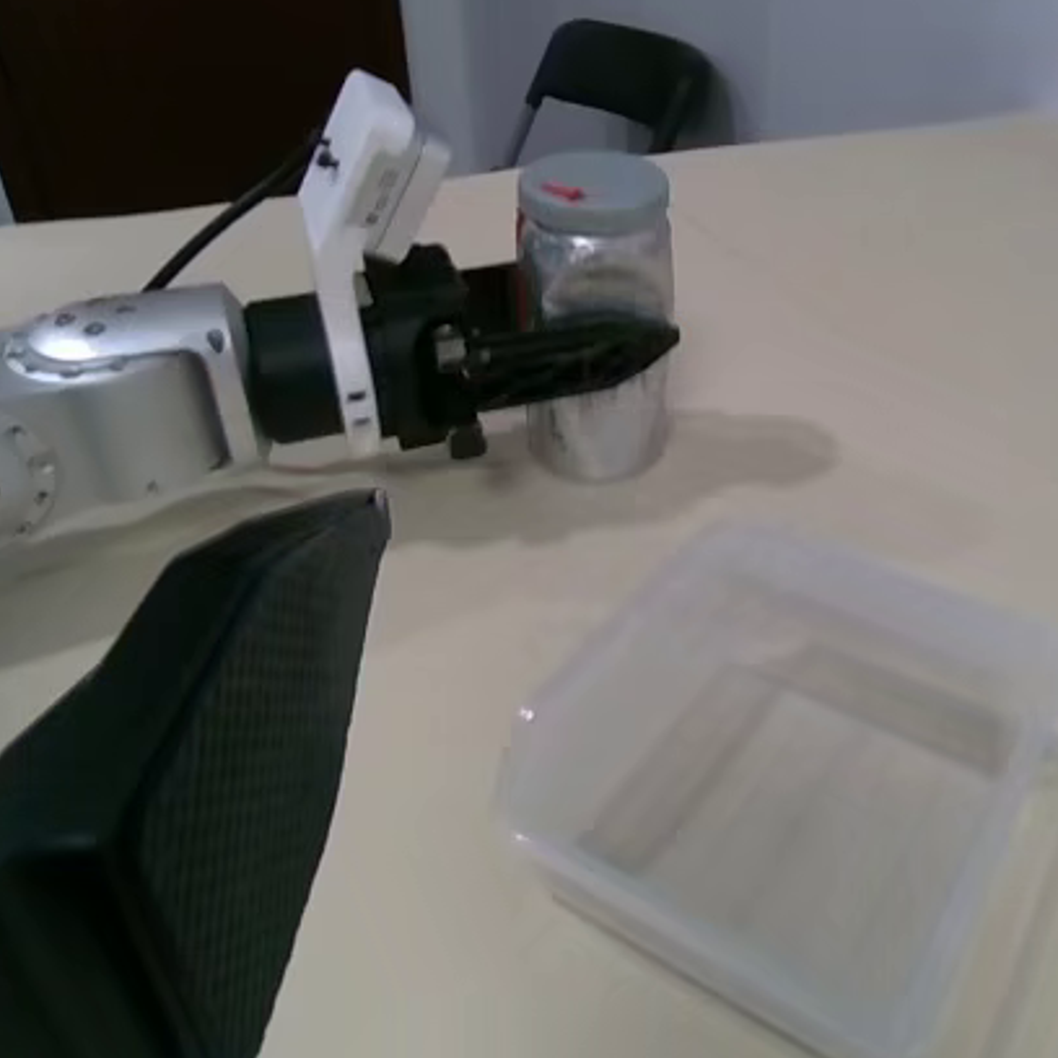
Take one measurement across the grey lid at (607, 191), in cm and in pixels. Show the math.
Actual size ≈ 5.0 cm
Opposite edges: (519, 191), (667, 191)
Size in pixels = 667 − 519 = 148 px
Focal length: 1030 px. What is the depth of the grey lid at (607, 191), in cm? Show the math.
Depth = focal length × actual size / size in pixels = 1030 × 5.0 / 148 = 34.8 cm
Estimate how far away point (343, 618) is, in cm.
9.0
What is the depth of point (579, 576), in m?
0.36
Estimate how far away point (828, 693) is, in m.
0.31
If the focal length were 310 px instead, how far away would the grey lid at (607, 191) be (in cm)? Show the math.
Depth = focal length × actual size / size in pixels = 310 × 5.0 / 148 = 10.5 cm
